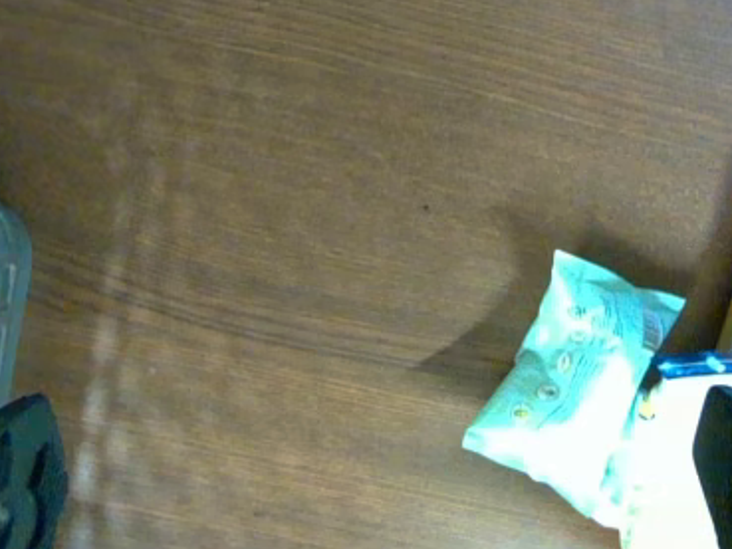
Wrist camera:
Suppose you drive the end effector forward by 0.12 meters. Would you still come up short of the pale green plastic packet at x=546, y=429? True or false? True.
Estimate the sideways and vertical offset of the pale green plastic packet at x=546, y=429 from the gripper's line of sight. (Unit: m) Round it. Just 0.08 meters right and 0.18 meters down.
